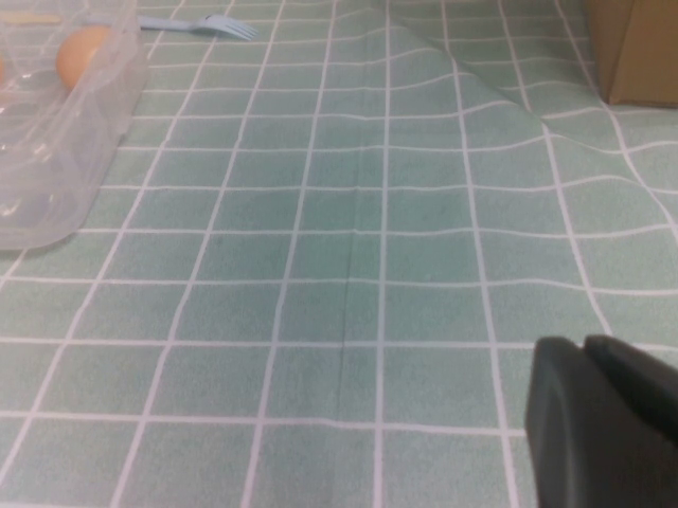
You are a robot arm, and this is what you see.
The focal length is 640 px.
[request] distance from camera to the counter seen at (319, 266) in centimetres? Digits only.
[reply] 32.1
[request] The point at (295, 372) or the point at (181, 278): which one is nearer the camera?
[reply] point at (295, 372)
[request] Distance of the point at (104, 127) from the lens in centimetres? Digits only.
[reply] 39.3
